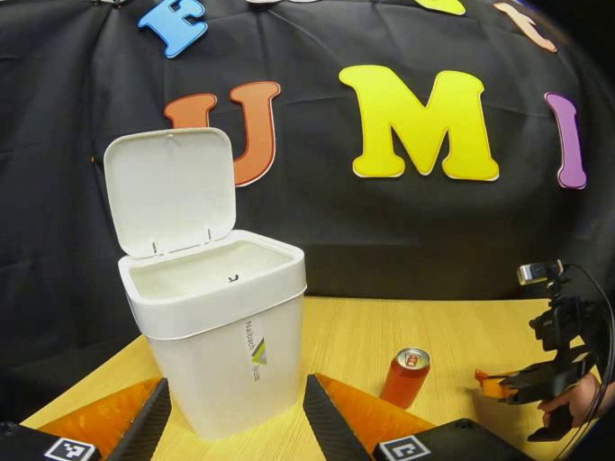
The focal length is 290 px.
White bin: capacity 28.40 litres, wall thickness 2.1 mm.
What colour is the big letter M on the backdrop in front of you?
Yellow
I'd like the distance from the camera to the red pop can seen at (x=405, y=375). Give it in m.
0.359m
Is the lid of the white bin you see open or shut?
Open
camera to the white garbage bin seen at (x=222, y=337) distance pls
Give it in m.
0.267m
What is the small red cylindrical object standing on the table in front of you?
A drink can
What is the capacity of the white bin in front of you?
28.40 litres
